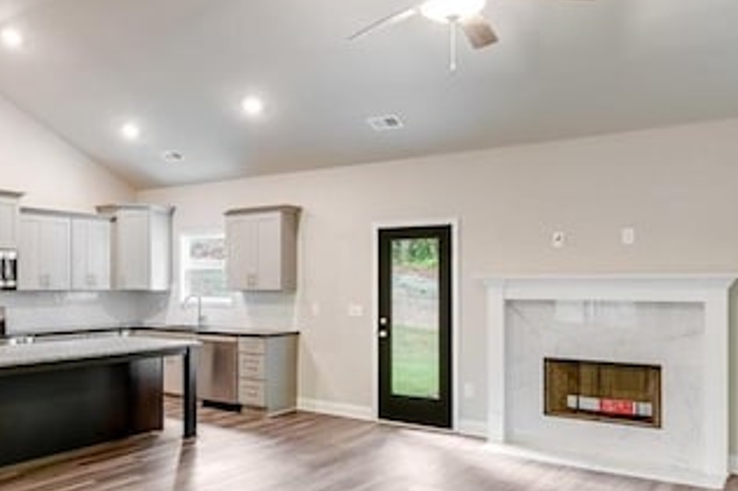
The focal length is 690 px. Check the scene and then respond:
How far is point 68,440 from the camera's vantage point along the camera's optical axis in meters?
5.15

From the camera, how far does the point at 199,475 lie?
4864mm

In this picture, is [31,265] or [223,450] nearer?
[223,450]

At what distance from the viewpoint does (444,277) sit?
6.98m

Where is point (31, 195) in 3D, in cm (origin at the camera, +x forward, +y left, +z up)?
(743, 392, 59)

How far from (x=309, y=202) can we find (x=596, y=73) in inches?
131

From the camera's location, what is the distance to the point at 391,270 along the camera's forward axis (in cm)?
727

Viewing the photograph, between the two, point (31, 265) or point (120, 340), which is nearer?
point (120, 340)

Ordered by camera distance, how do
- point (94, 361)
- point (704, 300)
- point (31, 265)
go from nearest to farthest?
1. point (94, 361)
2. point (704, 300)
3. point (31, 265)

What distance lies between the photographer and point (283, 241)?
7568mm

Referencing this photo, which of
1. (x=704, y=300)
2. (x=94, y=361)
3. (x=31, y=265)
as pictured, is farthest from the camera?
(x=31, y=265)

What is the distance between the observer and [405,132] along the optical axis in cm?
664

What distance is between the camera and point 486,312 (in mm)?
6682

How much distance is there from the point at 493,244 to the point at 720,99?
2.05 meters

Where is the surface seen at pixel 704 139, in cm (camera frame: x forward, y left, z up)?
(598, -252, 81)

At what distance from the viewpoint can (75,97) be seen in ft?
22.5

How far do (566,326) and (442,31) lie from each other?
281 cm

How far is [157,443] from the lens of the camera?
575 centimetres

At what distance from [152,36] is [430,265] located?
11.2 feet

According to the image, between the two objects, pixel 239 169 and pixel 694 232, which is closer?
pixel 694 232

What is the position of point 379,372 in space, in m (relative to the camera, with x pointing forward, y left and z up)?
(7.20, -0.06, -1.32)

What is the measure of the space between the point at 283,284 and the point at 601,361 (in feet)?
10.5

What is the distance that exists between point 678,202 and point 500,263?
1.47 metres
